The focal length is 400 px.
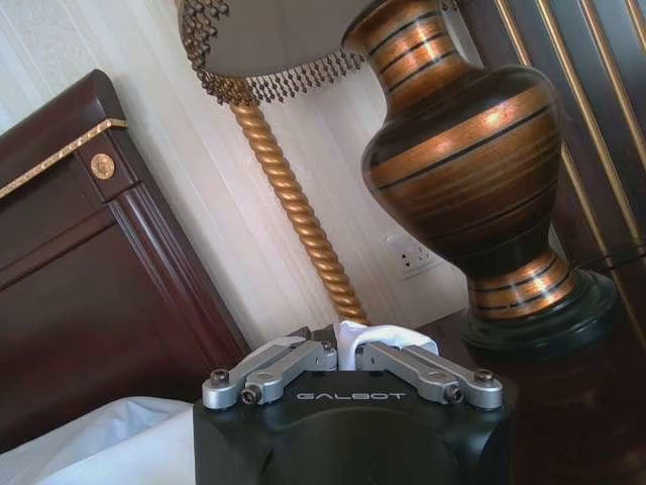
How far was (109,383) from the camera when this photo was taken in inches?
31.83

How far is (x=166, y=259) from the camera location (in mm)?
734

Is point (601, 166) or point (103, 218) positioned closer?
point (601, 166)

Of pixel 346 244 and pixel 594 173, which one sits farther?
pixel 346 244

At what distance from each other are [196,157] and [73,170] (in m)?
0.217

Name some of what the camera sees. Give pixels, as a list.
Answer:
- lamp [474,173]

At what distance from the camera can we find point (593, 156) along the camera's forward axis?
617 millimetres

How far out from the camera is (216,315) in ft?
2.531

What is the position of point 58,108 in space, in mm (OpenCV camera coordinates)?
(-451, -235, 680)

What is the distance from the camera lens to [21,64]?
2.647ft

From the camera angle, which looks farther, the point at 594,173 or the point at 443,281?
the point at 443,281

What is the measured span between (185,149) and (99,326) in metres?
0.397

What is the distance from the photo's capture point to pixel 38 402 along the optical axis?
83.0 centimetres

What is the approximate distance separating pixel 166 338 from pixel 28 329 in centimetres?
29.7

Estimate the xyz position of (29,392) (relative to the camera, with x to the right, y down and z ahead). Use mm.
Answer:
(-609, 313, 828)

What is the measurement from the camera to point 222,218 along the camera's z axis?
0.806 metres

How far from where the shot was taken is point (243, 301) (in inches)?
32.94

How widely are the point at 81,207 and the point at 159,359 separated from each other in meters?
0.328
